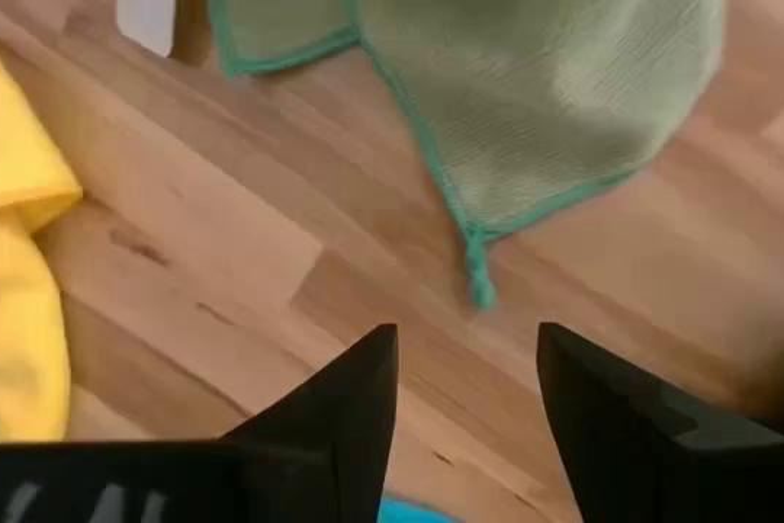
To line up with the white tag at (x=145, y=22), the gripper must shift left.
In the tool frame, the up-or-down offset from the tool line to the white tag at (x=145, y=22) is 0.082 m up.
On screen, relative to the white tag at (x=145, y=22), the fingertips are lower.
